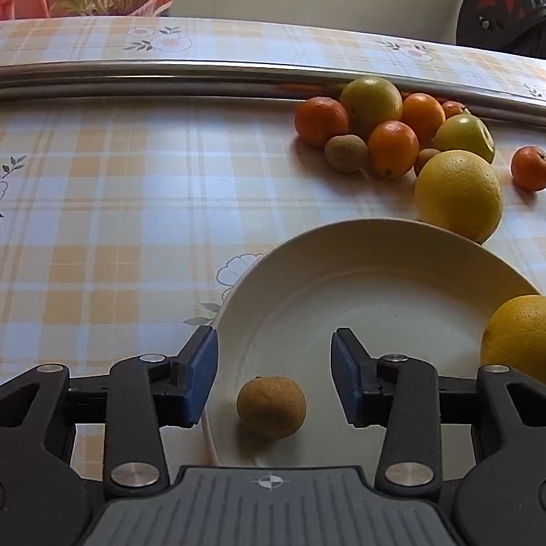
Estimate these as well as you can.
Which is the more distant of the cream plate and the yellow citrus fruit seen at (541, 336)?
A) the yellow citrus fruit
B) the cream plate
B)
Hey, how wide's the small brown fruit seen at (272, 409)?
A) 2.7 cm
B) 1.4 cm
A)
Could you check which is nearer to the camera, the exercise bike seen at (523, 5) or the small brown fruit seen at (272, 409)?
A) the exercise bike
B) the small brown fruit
B)
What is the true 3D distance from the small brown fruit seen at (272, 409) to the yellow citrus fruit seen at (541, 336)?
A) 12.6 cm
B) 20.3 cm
A)
